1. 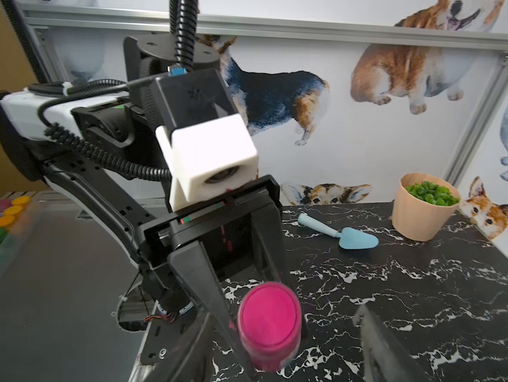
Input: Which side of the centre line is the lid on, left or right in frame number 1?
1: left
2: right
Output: 1
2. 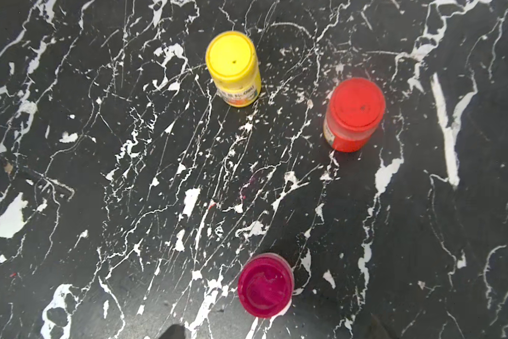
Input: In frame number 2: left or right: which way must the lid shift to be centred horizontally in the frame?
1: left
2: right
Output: 1
